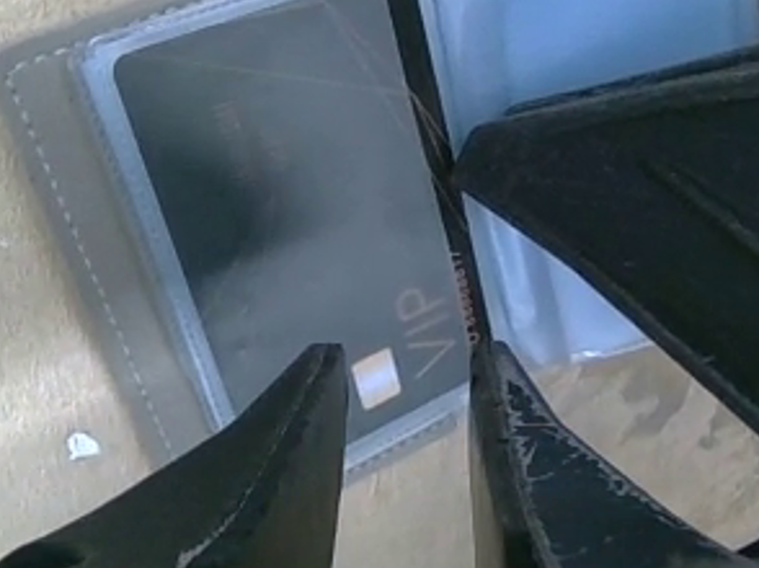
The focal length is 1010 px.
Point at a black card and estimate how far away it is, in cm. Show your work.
Pixel: (285, 122)
Opposite edges: (183, 265), (441, 181)
Size in pixels = √((441 - 183)² + (265 - 181)²) = 271 px
Actual size ≈ 4.9 cm
Distance from the camera = focal length · actual size / size in pixels = 1010 · 4.9 / 271 = 18.3 cm
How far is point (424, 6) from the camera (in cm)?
17.8
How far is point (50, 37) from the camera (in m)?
0.157
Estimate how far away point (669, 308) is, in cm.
16.8
